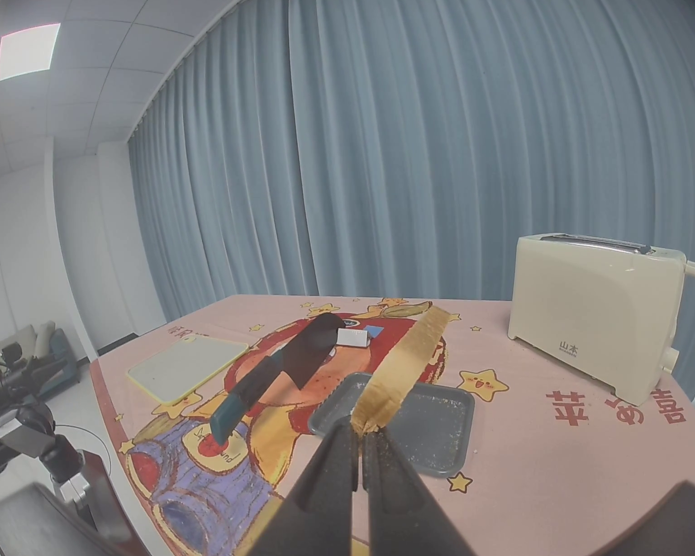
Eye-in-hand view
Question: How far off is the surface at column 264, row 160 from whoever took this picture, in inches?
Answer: 49.2 in

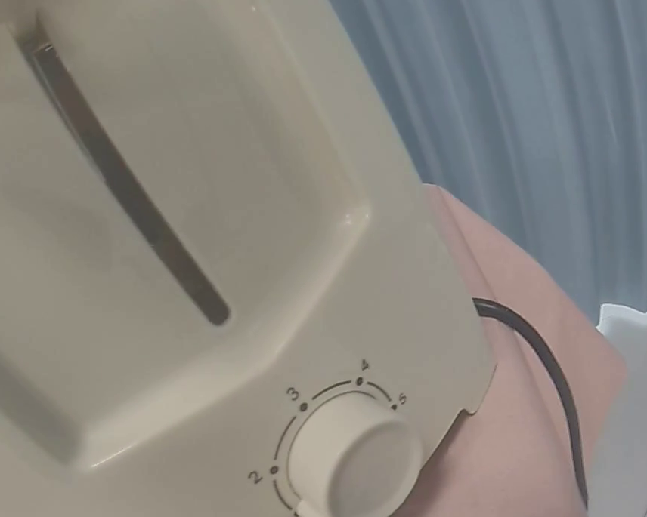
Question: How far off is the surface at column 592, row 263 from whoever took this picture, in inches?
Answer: 34.5 in

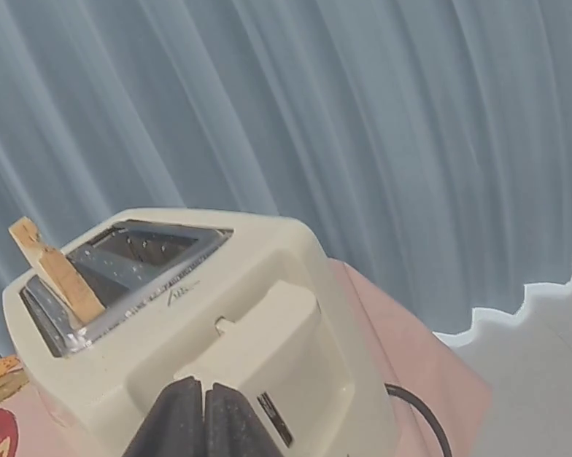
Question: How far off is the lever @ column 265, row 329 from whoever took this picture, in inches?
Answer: 4.5 in

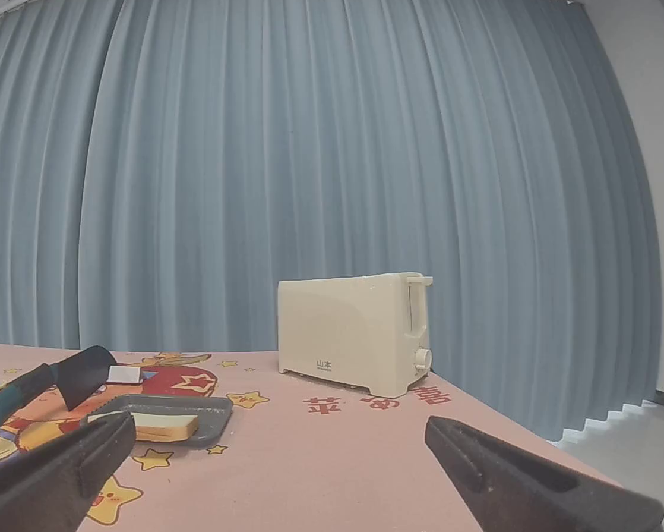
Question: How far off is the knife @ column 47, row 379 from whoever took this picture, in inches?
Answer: 9.5 in

